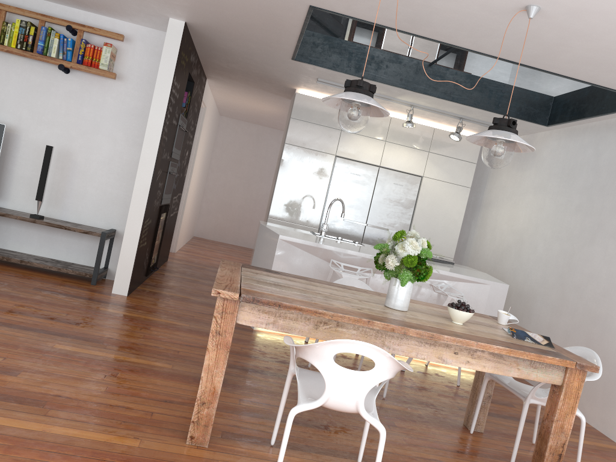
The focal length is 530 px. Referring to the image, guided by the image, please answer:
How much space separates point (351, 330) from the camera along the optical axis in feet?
8.16

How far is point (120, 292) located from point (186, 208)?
11.6ft

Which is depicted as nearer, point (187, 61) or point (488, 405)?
point (488, 405)

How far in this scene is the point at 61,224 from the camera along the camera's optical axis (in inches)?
195

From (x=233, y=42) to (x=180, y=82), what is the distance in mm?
637

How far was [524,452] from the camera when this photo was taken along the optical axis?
10.7 feet

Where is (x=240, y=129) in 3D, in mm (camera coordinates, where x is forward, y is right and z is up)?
(10839, -1363, 2060)

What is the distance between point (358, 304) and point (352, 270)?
1.97 metres

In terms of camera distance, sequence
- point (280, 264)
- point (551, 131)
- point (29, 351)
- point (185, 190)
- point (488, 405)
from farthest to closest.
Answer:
1. point (185, 190)
2. point (551, 131)
3. point (280, 264)
4. point (488, 405)
5. point (29, 351)

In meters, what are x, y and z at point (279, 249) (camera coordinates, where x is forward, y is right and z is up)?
(4.56, -0.24, -0.16)

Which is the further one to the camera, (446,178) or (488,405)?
(446,178)

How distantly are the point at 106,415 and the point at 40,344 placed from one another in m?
0.98

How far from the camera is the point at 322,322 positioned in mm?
2467

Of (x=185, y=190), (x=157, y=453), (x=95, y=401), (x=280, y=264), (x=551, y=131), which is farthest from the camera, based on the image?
(x=185, y=190)

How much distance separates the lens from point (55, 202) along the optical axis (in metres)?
5.22

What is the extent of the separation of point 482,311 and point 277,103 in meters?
4.49

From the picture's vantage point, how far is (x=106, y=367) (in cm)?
310

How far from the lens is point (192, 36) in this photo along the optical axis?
16.9ft

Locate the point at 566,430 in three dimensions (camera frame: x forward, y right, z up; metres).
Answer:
(2.63, 1.28, -0.98)

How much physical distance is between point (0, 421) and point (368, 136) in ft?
16.7

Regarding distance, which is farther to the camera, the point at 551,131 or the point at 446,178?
the point at 446,178

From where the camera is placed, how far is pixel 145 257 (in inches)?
212

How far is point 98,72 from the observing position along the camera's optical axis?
16.5 ft
